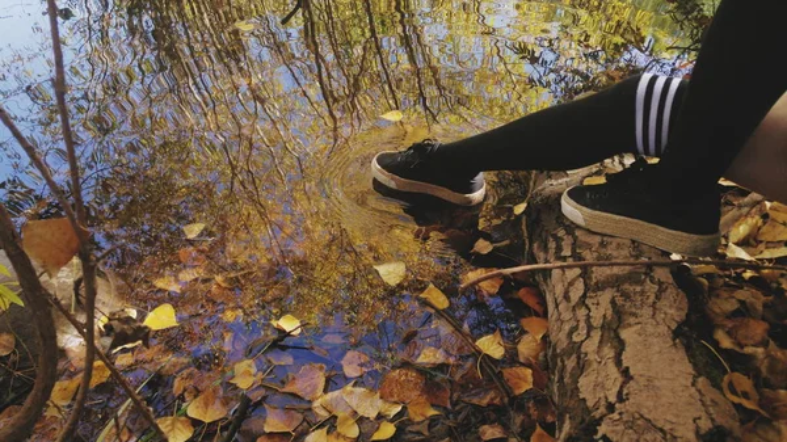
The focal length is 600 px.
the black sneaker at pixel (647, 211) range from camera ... 893 millimetres
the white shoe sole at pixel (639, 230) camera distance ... 905 millimetres
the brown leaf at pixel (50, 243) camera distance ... 512 millimetres
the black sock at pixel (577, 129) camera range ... 941 millimetres
